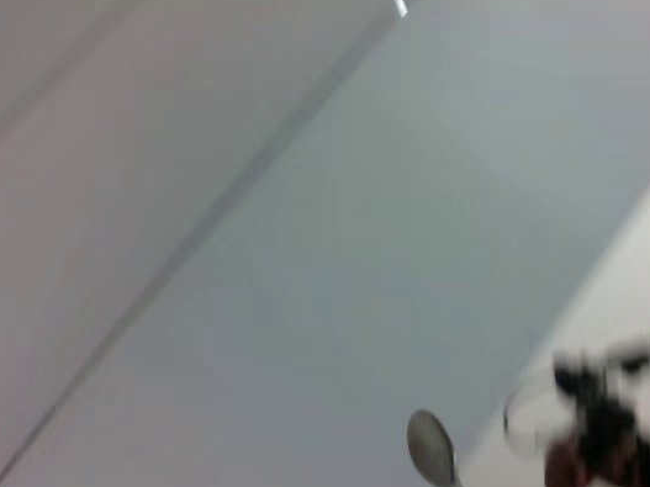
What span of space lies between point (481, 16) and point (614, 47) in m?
0.171

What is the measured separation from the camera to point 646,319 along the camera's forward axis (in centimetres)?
142.7

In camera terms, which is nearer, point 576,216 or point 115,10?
point 115,10

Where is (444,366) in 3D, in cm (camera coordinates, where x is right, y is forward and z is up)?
(12.9, 81.7, -13.4)

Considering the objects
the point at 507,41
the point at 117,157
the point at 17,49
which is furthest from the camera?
the point at 507,41

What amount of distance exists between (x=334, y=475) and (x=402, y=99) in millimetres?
449

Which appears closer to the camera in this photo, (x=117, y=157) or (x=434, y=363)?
(x=117, y=157)

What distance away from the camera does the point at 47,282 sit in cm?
62.8

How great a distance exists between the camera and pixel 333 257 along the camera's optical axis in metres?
0.855

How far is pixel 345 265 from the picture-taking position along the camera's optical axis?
851 mm

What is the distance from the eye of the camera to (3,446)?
749mm

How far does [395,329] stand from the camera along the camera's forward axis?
82.8 cm

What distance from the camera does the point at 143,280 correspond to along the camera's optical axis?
781mm

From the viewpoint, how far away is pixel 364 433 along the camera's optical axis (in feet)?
2.617

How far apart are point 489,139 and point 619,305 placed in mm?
677

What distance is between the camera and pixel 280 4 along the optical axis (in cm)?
67.1

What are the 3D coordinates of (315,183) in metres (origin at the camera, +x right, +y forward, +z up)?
(-0.012, 0.883, 0.071)

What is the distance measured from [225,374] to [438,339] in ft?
0.774

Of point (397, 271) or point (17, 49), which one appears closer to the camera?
point (17, 49)

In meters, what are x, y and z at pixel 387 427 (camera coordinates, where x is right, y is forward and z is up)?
(0.066, 0.799, -0.194)

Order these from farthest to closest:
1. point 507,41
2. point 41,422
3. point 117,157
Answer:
point 507,41
point 41,422
point 117,157

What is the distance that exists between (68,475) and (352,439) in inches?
11.82

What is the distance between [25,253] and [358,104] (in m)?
0.471
